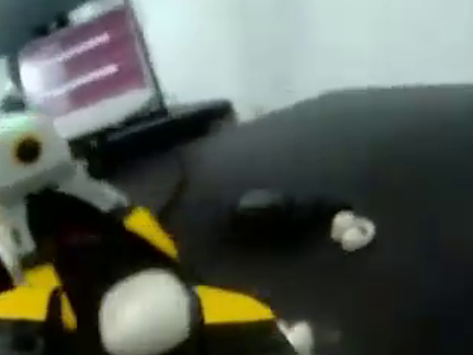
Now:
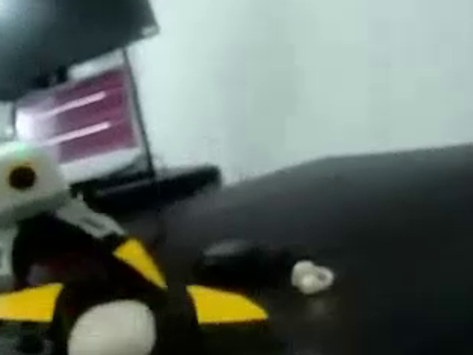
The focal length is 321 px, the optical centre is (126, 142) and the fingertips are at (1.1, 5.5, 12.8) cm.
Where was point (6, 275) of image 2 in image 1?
[24, 250]
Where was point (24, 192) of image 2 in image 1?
[29, 166]
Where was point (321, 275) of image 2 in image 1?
[362, 229]
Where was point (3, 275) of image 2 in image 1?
[21, 251]
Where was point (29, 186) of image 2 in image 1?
[33, 159]
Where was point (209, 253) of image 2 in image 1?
[238, 203]
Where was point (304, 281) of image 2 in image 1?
[346, 236]
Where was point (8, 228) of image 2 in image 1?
[15, 206]
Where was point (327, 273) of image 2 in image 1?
[368, 226]
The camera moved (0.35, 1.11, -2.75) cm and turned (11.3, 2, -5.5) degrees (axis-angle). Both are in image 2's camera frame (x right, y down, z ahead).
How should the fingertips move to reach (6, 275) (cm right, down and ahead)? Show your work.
Same point in image 1: (24, 250)
Lens distortion: too large to triangulate
Depth ≈ 20.9 cm
Right of the camera ≈ -8.8 cm
Down from the camera ≈ 9.8 cm
Offset = (right, down, depth) - fingertips = (-8.8, 9.8, 20.9) - (1.1, 5.5, 12.8) = (-9.9, 4.3, 8.1) cm
Would closing now pinch that exact spot? no
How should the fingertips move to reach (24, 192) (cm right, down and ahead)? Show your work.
Same point in image 1: (29, 166)
Lens distortion: too large to triangulate
Depth ≈ 25.5 cm
Right of the camera ≈ -8.4 cm
Down from the camera ≈ 4.2 cm
Offset = (right, down, depth) - fingertips = (-8.4, 4.2, 25.5) - (1.1, 5.5, 12.8) = (-9.5, -1.3, 12.7) cm
Would closing now pinch that exact spot? no
